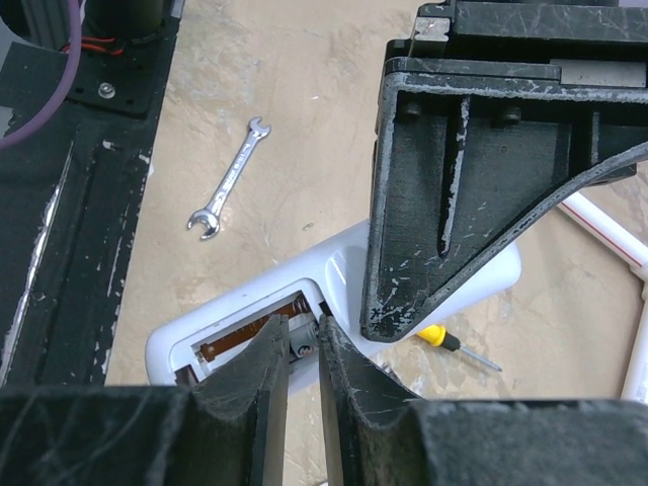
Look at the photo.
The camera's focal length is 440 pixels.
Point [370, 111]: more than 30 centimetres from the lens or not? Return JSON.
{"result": true}
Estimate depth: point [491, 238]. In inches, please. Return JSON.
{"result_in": 5.5}
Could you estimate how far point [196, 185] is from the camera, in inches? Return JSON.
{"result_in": 14.5}
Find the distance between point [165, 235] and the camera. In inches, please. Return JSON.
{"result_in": 13.5}
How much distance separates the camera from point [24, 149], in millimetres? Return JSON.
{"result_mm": 331}
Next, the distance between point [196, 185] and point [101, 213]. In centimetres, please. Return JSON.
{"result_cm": 7.8}
